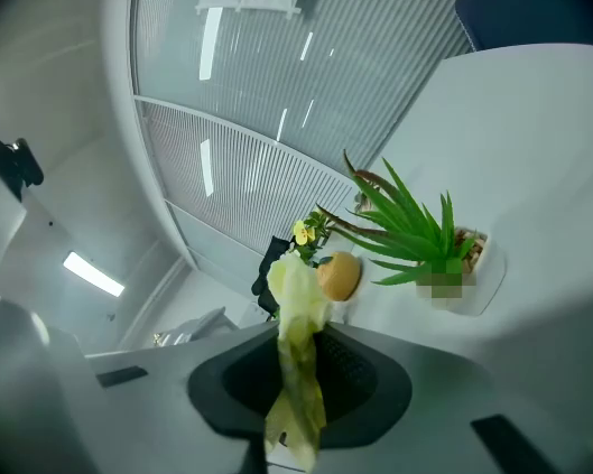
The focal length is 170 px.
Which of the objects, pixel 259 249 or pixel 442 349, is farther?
pixel 259 249

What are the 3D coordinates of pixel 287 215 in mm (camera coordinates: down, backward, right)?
(-137, -1083, -58)

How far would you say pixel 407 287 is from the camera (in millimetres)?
170

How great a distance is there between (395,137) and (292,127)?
0.428 meters

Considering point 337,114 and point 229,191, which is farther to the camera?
point 229,191

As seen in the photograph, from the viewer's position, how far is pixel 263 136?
73.2 cm

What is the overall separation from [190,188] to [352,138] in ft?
4.415

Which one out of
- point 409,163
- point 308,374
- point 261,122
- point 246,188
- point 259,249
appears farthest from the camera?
point 259,249

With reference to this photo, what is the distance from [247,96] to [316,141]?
1.252 ft

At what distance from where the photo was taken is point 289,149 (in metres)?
0.739

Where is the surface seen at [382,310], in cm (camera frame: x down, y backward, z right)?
(9.5, -19.1, 10.9)

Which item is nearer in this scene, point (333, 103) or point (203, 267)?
point (333, 103)

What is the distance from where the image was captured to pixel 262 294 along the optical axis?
1714 millimetres

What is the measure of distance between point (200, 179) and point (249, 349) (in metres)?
1.400

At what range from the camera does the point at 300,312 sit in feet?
0.310

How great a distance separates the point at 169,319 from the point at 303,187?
3.701m

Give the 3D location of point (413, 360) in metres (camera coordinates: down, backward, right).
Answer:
(0.049, -0.050, 0.046)

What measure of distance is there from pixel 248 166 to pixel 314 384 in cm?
100.1

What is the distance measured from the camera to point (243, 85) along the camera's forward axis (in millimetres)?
581

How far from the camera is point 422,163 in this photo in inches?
9.88

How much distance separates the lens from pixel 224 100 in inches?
25.87

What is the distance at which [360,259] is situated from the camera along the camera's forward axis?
0.331 m

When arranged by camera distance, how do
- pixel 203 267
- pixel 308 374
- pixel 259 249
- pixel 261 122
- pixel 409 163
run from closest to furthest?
pixel 308 374 → pixel 409 163 → pixel 261 122 → pixel 259 249 → pixel 203 267
